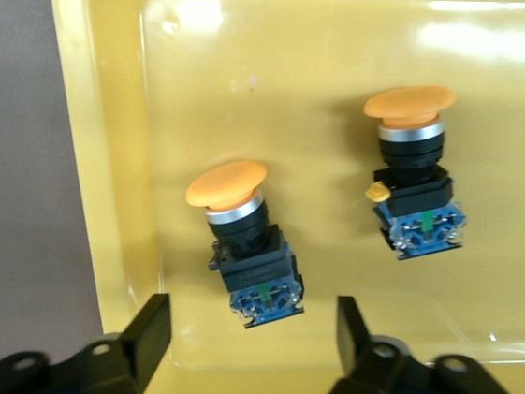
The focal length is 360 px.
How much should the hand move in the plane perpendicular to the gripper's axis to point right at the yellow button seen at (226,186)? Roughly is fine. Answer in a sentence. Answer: The end effector points straight at the yellow button seen at (226,186) after shifting 1 inch to the left and 2 inches up.
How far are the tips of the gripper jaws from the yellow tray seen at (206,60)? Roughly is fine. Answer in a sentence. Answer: The distance separating the yellow tray from the fingertips is 5 inches.
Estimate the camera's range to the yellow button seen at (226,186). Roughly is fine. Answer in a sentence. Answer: From the viewpoint of this photo, the yellow button seen at (226,186) is 6 inches away.
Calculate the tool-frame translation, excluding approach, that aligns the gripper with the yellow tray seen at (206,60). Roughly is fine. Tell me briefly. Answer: It's 1 inch left and 4 inches up.
